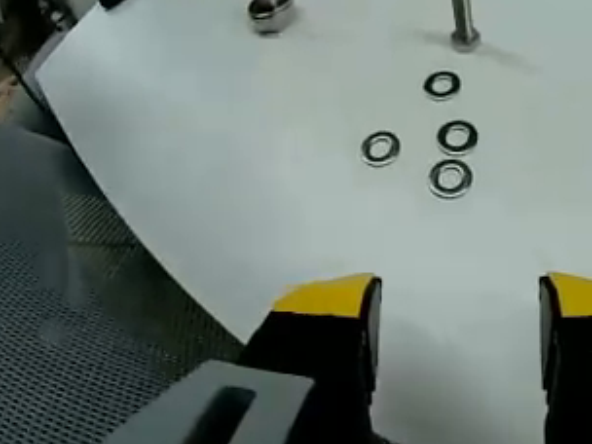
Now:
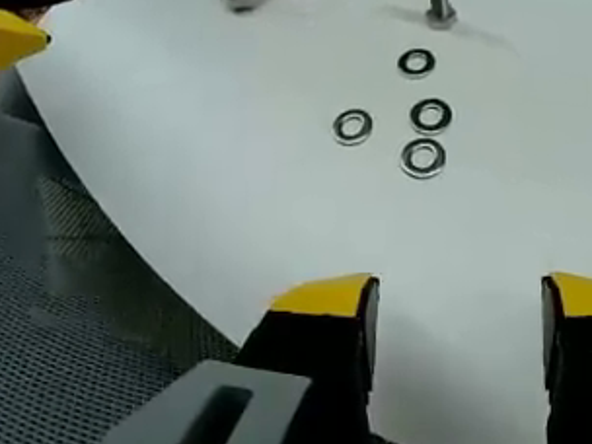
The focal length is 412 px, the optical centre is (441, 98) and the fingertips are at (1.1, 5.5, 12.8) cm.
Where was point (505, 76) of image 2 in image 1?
[528, 97]
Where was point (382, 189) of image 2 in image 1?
[408, 210]
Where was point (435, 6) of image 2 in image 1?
[459, 29]
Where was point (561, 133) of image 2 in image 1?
[582, 151]
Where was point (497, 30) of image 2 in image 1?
[518, 48]
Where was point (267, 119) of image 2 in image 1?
[294, 141]
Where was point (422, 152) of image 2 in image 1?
[449, 173]
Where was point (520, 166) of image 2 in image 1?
[543, 185]
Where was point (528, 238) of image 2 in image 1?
[544, 252]
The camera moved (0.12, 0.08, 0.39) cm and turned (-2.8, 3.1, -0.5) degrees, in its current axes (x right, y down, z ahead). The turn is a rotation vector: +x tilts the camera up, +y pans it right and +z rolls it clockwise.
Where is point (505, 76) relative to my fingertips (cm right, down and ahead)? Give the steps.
In image 1: (528, 97)
Lens distortion: small
Without the rotation = (528, 97) rotated by (2.8, -3.1, 0.5) degrees = (505, 78)
Shift in y = 78 − 76 = 2 px, too small to triangulate
Depth ≈ 20.4 cm
Right of the camera = (x − centre x) × depth ÷ focal length = (505 − 441) × 20.4 ÷ 412 = 3.2 cm
Down from the camera = (y − centre y) × depth ÷ focal length = (76 − 98) × 20.4 ÷ 412 = -1.1 cm
From the fingertips = (right, down, depth) − fingertips = (3.2, -1.1, 20.4) − (1.1, 5.5, 12.8) = (2.1, -6.6, 7.6) cm
Between the fingers? no
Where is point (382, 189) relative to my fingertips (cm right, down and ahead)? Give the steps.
In image 1: (408, 210)
Lens distortion: small
Without the rotation = (408, 210) rotated by (2.8, -3.1, 0.5) degrees = (385, 189)
Shift in x = 385 − 382 = 3 px, too small to triangulate
Depth ≈ 17.1 cm
Right of the camera = (x − centre x) × depth ÷ focal length = (382 − 441) × 17.1 ÷ 412 = -2.4 cm
Down from the camera = (y − centre y) × depth ÷ focal length = (189 − 98) × 17.1 ÷ 412 = 3.8 cm
From the fingertips = (right, down, depth) − fingertips = (-2.4, 3.8, 17.1) − (1.1, 5.5, 12.8) = (-3.5, -1.7, 4.3) cm
Between the fingers? no
